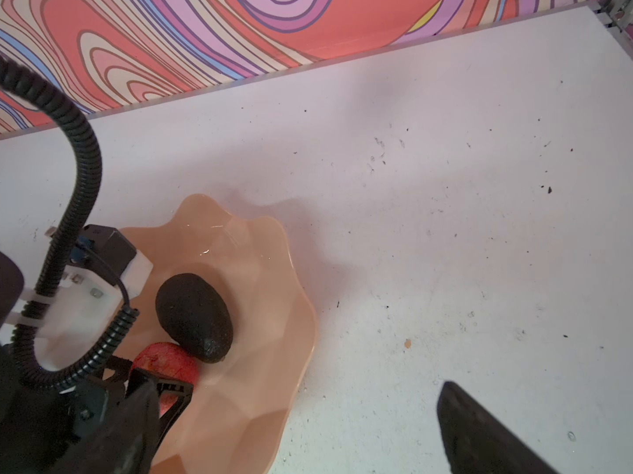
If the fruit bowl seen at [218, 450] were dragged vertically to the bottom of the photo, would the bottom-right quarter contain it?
No

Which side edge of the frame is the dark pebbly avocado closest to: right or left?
Left

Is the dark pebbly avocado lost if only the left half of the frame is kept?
No

